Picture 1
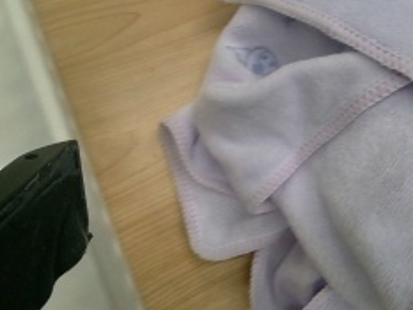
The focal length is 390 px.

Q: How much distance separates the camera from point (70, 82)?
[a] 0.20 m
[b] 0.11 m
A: a
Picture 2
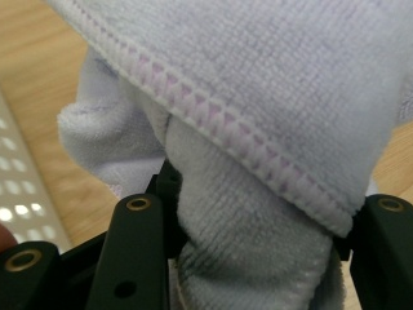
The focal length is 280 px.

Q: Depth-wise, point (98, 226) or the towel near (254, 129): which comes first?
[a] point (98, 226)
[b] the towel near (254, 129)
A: b
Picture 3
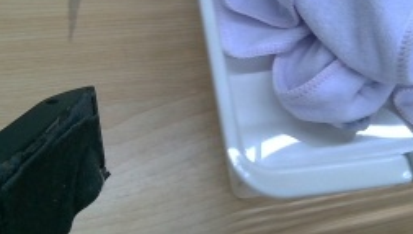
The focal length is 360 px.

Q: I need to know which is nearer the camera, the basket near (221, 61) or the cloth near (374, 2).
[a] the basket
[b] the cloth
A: a
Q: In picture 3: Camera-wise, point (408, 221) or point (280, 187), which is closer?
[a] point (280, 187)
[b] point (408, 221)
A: a
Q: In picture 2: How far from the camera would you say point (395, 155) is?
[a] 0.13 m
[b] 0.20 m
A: b
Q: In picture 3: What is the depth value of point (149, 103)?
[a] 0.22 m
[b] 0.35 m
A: a
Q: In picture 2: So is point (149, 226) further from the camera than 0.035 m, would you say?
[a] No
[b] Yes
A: b
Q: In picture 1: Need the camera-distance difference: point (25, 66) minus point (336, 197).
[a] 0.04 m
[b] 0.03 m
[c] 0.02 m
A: a
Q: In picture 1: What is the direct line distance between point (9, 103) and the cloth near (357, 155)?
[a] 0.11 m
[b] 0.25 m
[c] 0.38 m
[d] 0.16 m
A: d
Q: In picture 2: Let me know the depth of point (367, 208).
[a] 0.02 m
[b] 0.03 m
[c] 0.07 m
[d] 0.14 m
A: c
